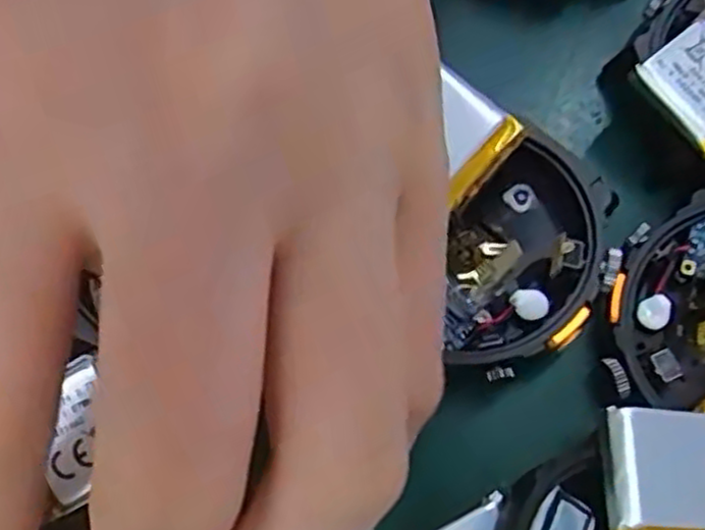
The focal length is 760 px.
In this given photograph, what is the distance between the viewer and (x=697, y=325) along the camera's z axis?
5.33 inches

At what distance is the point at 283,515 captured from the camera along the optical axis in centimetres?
8.8

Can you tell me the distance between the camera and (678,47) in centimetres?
14.1

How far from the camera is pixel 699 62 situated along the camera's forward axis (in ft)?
0.456

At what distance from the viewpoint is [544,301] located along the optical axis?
0.131m

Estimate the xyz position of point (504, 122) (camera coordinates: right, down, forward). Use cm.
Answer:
(2.7, -2.5, 13.7)

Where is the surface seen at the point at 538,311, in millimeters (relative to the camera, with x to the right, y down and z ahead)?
(32, 8, 131)

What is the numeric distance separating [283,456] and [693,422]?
0.229 ft

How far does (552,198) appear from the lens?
0.458ft

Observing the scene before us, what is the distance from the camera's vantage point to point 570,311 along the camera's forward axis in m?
0.127

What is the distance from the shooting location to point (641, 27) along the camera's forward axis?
0.507 ft

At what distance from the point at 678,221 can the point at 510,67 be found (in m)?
0.049

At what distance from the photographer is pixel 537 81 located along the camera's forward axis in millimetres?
159

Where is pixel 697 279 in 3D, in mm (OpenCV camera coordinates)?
(63, 3, 137)
